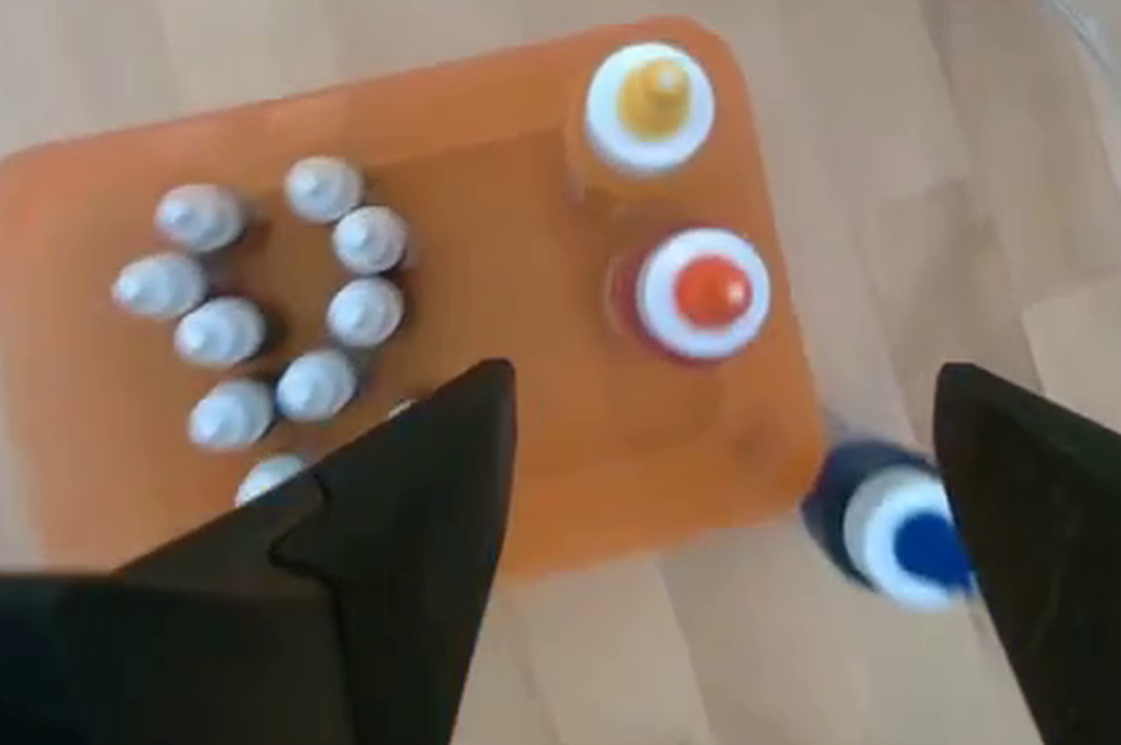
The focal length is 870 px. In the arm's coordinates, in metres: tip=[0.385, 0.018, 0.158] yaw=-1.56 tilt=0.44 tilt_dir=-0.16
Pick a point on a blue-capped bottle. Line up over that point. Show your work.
Blue-capped bottle: pixel (894, 529)
Where the gripper would land: (636, 381)
Offset right in the image ≈ 0.051 m
Offset up in the image ≈ -0.029 m
Image right, in the arm's axes = (cos(yaw), sin(yaw)) = (cos(-1.56), sin(-1.56)) = (0.011, -1.000)
Image up, in the arm's axes = (-sin(yaw), cos(yaw)) = (1.000, 0.011)
Move = offset right × image right + offset up × image up = 0.051 × (0.011, -1.000) + (-0.029) × (1.000, 0.011) = (-0.028, -0.051) m
New position = tip + move = (0.385, 0.018) + (-0.028, -0.051) = (0.357, -0.033) m
Length of the move = √((-0.028)² + (-0.051)²) = 0.058 m
Already lined up (within 0.02 m)? 0.058 ≥ 0.02, so no
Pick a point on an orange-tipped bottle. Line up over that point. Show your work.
Orange-tipped bottle: pixel (703, 296)
Where the gripper would land: (636, 381)
Offset right in the image ≈ 0.007 m
Offset up in the image ≈ 0.021 m
Image right, in the arm's axes = (cos(yaw), sin(yaw)) = (cos(-1.56), sin(-1.56)) = (0.011, -1.000)
Image up, in the arm's axes = (-sin(yaw), cos(yaw)) = (1.000, 0.011)
Move = offset right × image right + offset up × image up = 0.007 × (0.011, -1.000) + 0.021 × (1.000, 0.011) = (0.021, -0.007) m
New position = tip + move = (0.385, 0.018) + (0.021, -0.007) = (0.406, 0.011) m
Length of the move = √(0.021² + (-0.007)²) = 0.022 m
Already lined up (within 0.02 m)? 0.022 ≥ 0.02, so no
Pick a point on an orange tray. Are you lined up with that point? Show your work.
Orange tray: pixel (433, 360)
Where the gripper would land: (636, 381)
Offset right in the image ≈ -0.063 m
Offset up in the image ≈ 0.007 m
Image right, in the arm's axes = (cos(yaw), sin(yaw)) = (cos(-1.56), sin(-1.56)) = (0.011, -1.000)
Image up, in the arm's axes = (-sin(yaw), cos(yaw)) = (1.000, 0.011)
Move = offset right × image right + offset up × image up = -0.063 × (0.011, -1.000) + 0.007 × (1.000, 0.011) = (0.006, 0.063) m
New position = tip + move = (0.385, 0.018) + (0.006, 0.063) = (0.391, 0.081) m
Length of the move = √(0.006² + 0.063²) = 0.063 m
Lined up (within 0.02 m)? 0.063 ≥ 0.02, so no
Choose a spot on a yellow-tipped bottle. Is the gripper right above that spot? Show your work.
Yellow-tipped bottle: pixel (647, 103)
Where the gripper would land: (636, 381)
Offset right in the image ≈ -0.004 m
Offset up in the image ≈ 0.061 m
Image right, in the arm's axes = (cos(yaw), sin(yaw)) = (cos(-1.56), sin(-1.56)) = (0.011, -1.000)
Image up, in the arm's axes = (-sin(yaw), cos(yaw)) = (1.000, 0.011)
Move = offset right × image right + offset up × image up = -0.004 × (0.011, -1.000) + 0.061 × (1.000, 0.011) = (0.061, 0.005) m
New position = tip + move = (0.385, 0.018) + (0.061, 0.005) = (0.446, 0.023) m
Length of the move = √(0.061² + 0.005²) = 0.061 m
Lined up (within 0.02 m)? 0.061 ≥ 0.02, so no
